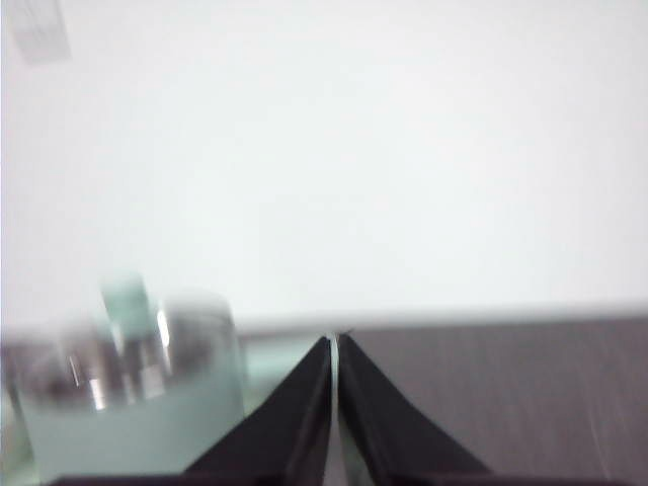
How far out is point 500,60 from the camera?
2.128ft

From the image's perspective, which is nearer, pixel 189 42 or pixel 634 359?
pixel 634 359

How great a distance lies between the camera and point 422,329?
2.357 ft

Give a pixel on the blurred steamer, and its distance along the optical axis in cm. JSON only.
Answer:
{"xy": [127, 400], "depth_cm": 29.4}

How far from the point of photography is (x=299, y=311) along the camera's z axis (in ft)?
2.577

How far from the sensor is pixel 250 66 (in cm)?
69.2

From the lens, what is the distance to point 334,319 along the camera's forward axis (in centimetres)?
77.9

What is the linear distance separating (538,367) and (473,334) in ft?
0.416

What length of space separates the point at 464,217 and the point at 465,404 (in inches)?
12.26

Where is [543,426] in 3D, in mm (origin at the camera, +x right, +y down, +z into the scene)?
(203, 178, 441)

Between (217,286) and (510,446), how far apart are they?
0.537 meters

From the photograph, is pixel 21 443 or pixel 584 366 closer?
pixel 21 443

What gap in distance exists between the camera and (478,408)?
0.485 meters

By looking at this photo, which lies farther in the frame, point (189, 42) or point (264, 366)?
point (189, 42)

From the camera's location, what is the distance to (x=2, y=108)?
761mm

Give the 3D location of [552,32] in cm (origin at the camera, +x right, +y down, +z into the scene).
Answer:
(30.4, -28.8, 63.2)

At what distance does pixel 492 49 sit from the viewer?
0.646m

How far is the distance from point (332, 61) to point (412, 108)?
0.138m
